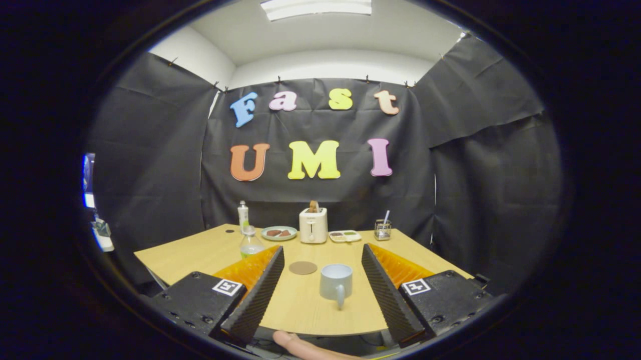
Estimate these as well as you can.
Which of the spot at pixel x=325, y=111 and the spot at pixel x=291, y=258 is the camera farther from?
The spot at pixel x=325, y=111.
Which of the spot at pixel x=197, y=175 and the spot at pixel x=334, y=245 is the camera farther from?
The spot at pixel x=197, y=175.
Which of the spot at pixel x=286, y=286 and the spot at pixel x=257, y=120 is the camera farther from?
The spot at pixel x=257, y=120.
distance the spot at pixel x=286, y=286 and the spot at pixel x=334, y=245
Approximately 371 millimeters.
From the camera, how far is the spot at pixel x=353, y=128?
Approximately 1067 millimeters.
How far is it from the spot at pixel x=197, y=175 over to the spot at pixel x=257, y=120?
Approximately 672 millimeters.
